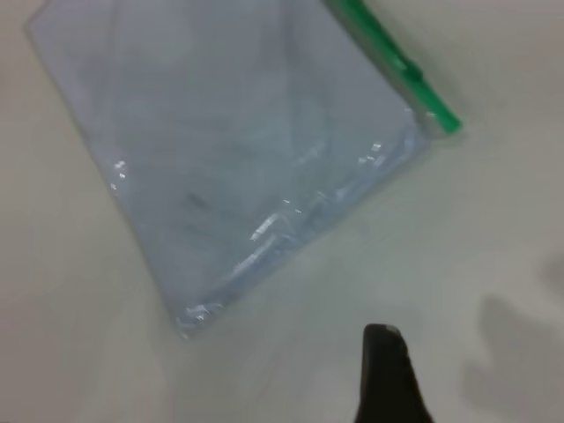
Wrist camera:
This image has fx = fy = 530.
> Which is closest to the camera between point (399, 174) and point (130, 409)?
Point (399, 174).
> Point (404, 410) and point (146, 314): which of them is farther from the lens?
Point (146, 314).
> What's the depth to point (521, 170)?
Approx. 27 cm.
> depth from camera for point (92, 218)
Approx. 38 cm.
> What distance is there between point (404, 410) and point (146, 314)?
Approx. 28 cm.
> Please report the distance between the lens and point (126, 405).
Approx. 35 cm.
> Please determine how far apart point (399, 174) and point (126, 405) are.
Approx. 23 cm.
